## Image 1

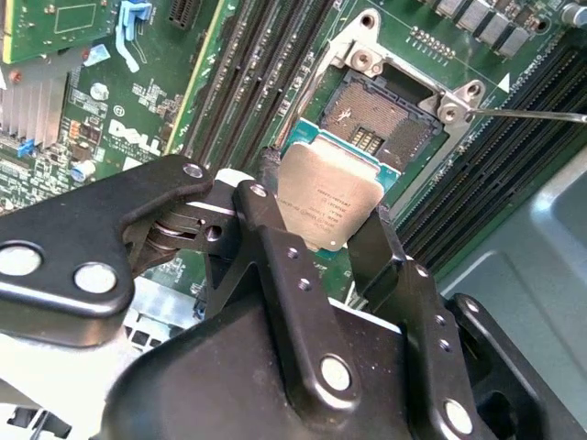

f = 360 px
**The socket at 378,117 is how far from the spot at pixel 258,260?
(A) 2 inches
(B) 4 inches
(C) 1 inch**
B

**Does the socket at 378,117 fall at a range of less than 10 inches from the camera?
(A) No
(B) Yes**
B

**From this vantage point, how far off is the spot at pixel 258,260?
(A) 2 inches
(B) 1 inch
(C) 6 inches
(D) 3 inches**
D

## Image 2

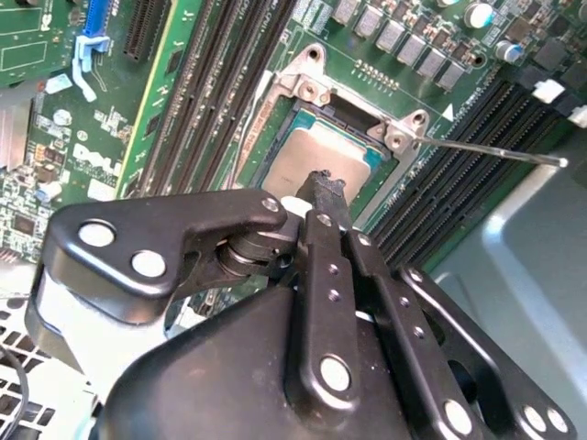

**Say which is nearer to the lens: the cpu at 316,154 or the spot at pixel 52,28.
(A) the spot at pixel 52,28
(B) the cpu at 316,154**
A

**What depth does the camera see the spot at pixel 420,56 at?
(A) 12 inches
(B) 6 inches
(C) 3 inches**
B

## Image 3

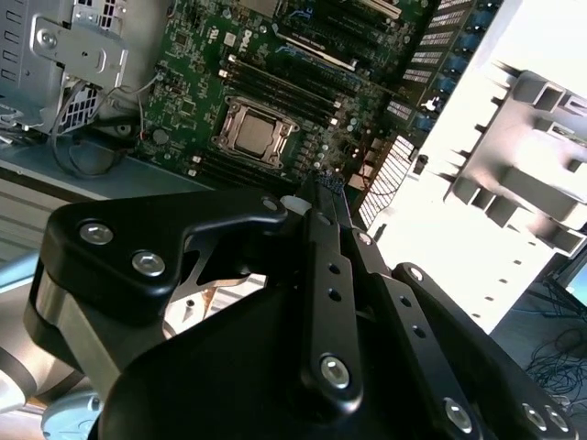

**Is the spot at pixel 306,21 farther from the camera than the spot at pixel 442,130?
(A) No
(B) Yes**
B

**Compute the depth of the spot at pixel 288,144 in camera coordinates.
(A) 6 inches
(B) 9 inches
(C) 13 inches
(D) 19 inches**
D

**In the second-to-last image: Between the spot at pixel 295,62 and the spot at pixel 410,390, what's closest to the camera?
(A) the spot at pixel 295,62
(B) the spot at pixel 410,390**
B

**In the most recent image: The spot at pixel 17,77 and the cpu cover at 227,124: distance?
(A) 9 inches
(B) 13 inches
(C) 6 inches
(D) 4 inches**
A

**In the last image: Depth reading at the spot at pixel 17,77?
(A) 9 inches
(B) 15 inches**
B

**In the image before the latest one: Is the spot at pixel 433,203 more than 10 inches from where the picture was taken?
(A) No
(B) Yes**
A

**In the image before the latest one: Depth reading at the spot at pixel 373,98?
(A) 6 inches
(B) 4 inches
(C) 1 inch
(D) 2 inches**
A

